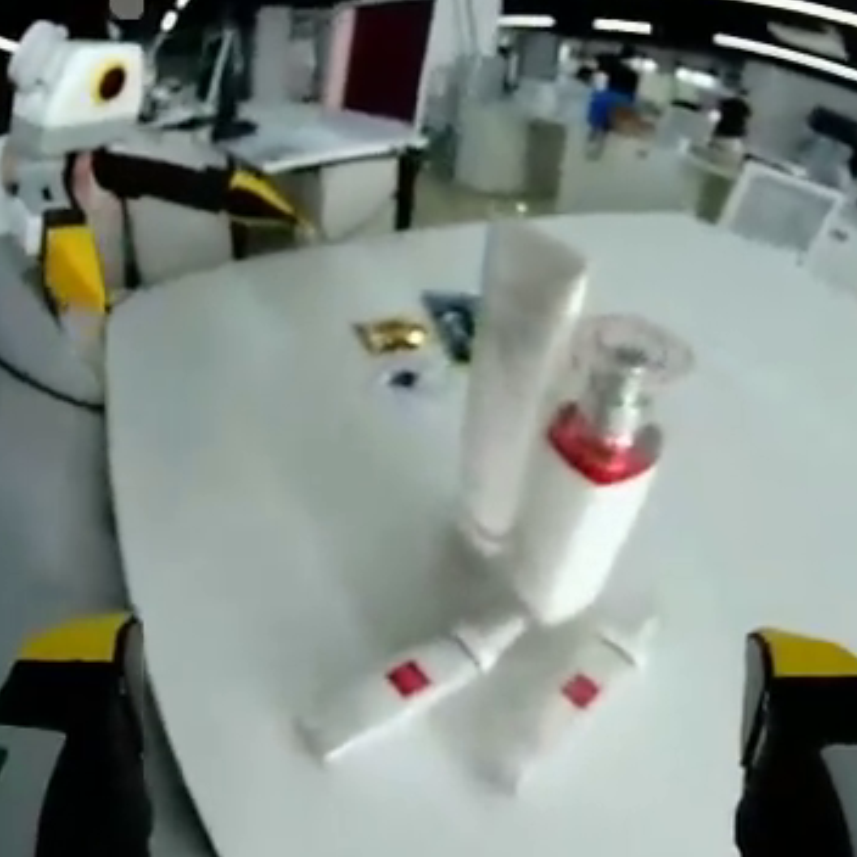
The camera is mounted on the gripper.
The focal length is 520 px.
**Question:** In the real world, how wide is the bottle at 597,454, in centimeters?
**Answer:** The bottle at 597,454: about 4.7 centimeters.

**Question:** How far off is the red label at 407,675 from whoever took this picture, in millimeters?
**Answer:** Maybe 198 millimeters.

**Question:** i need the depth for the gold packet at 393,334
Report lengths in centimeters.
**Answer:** I'd estimate 48.7 centimeters.

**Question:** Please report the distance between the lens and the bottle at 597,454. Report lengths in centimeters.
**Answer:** About 17.9 centimeters.

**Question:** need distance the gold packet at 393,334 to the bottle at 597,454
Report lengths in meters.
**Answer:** About 0.335 meters.

